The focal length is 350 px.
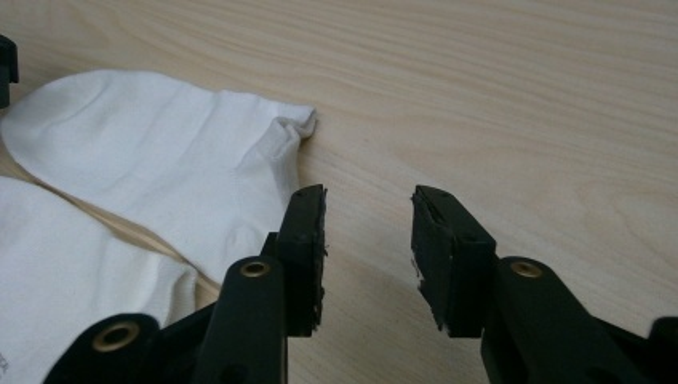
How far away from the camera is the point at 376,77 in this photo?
0.183 metres

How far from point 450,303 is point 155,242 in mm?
133

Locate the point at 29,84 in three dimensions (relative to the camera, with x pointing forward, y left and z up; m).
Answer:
(0.215, 0.192, 0.067)

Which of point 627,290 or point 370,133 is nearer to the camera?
point 627,290

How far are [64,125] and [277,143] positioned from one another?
0.484 feet

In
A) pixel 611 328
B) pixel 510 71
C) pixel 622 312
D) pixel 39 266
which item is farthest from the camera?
pixel 510 71

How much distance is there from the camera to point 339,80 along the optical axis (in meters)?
0.185

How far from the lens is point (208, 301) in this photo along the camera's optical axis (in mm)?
139

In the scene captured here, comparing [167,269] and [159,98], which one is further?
[159,98]

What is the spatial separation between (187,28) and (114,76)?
0.055m

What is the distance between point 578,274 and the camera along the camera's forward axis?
5.01 inches

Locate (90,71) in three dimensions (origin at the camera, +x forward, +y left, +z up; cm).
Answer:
(21.0, 15.1, 7.3)

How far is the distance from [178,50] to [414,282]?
0.634ft

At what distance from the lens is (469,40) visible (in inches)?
7.38

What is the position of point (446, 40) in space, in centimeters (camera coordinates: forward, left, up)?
(18.9, -5.9, 8.3)

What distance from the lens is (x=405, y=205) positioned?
14.8 cm

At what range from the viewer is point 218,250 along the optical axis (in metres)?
0.147

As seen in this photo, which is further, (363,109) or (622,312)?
(363,109)

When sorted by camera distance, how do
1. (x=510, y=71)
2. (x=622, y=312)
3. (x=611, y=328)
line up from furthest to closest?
1. (x=510, y=71)
2. (x=622, y=312)
3. (x=611, y=328)

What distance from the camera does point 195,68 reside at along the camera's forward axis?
0.203 meters

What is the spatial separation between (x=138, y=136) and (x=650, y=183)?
0.780 feet

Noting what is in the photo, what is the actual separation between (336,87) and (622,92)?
0.136 meters

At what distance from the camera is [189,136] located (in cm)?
17.5
